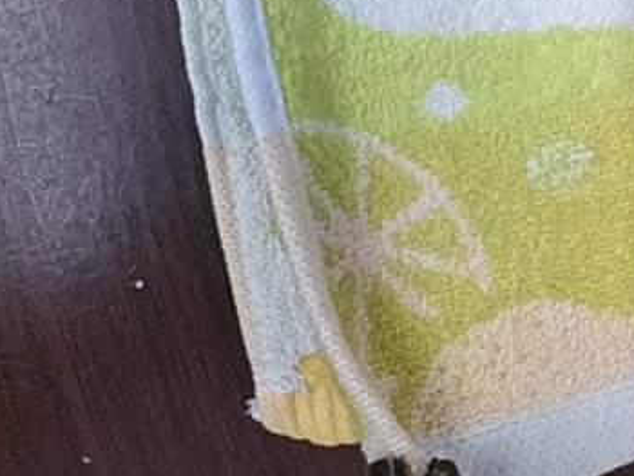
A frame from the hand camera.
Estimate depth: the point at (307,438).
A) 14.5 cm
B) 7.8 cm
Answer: A
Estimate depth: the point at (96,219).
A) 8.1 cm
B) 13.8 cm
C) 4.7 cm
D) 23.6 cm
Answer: B
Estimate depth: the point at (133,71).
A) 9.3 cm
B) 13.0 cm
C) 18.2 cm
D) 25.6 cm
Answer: B
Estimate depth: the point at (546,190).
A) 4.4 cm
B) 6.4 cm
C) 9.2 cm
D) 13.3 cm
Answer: D
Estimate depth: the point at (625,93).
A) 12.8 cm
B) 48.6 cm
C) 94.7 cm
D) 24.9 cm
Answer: A
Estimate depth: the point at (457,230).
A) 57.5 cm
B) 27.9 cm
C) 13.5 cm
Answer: C
